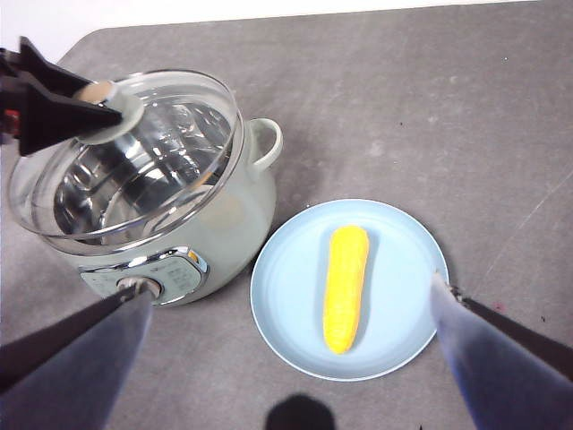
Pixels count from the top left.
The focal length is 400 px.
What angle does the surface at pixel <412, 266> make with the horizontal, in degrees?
6 deg
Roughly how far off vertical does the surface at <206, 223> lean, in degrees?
9 deg
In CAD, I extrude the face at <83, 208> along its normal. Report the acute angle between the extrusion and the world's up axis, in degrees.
73 deg
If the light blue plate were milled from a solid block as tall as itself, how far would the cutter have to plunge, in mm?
18 mm
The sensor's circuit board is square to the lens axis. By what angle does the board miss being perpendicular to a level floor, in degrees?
51 deg
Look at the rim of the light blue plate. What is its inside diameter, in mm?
186 mm
